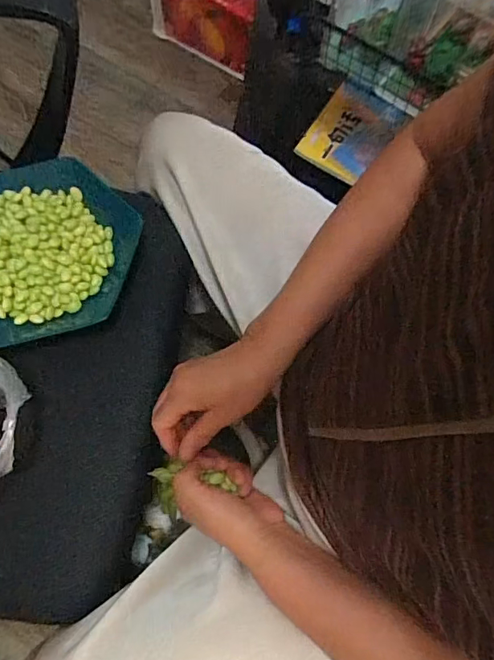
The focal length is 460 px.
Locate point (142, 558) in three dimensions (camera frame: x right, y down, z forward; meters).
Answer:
(-0.139, 0.307, 0.574)

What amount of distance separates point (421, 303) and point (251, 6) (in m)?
1.01

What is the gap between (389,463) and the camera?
0.27 metres

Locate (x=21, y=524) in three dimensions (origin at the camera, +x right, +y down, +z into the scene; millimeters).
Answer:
(-234, 204, 448)

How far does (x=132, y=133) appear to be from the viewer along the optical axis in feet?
3.60

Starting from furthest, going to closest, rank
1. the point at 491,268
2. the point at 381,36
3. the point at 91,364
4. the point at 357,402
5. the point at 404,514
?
the point at 91,364
the point at 381,36
the point at 357,402
the point at 404,514
the point at 491,268

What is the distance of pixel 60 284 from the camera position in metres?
0.45

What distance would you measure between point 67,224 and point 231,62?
86.1cm

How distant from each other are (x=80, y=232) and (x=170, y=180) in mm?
106

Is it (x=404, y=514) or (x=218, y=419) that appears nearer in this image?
(x=404, y=514)

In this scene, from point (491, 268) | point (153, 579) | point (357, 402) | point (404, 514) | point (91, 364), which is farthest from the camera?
point (91, 364)

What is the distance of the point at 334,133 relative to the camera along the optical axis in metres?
0.58

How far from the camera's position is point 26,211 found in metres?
0.48

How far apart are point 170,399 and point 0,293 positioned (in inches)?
8.09

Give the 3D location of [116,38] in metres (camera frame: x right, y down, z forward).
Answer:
(-0.307, -0.659, 1.170)

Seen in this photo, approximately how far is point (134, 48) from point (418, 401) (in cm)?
119.8

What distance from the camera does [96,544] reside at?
481mm

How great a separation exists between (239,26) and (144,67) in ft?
0.78

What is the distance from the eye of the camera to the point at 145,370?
1.851 ft

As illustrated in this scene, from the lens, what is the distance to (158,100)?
1.14 m

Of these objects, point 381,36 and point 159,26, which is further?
point 159,26

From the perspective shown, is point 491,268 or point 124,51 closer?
point 491,268

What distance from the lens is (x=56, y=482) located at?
486 millimetres
